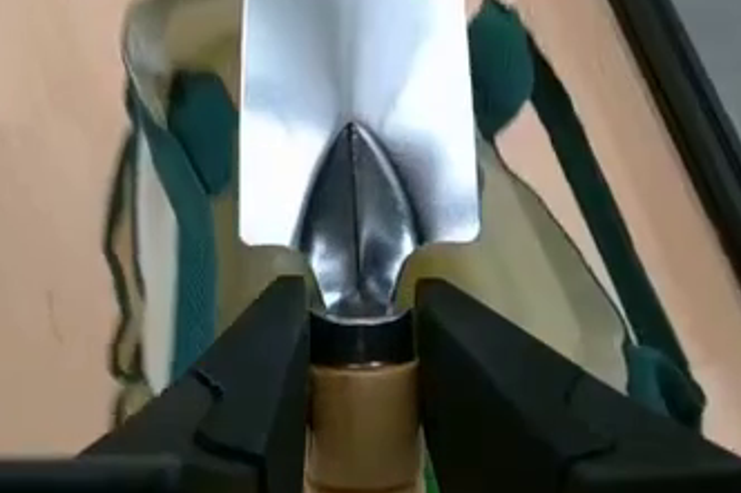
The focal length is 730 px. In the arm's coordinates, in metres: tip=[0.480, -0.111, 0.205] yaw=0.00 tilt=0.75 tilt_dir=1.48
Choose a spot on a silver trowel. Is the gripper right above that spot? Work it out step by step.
Silver trowel: at (355, 103)
Going straight down, the gripper lands at: (371, 313)
Offset right in the image ≈ -0.004 m
Offset up in the image ≈ 0.027 m
Image right, in the arm's axes = (cos(yaw), sin(yaw)) = (cos(0.00), sin(0.00)) = (1.000, 0.000)
Image up, in the arm's axes = (-sin(yaw), cos(yaw)) = (0.000, 1.000)
Move = offset right × image right + offset up × image up = -0.004 × (1.000, 0.000) + 0.027 × (0.000, 1.000) = (-0.004, 0.027) m
Goal = tip + move = (0.480, -0.111) + (-0.004, 0.027) = (0.476, -0.084) m
Distance to move = √((-0.004)² + 0.027²) = 0.027 m
Lined up (within 0.02 m)? 0.027 ≥ 0.02, so no
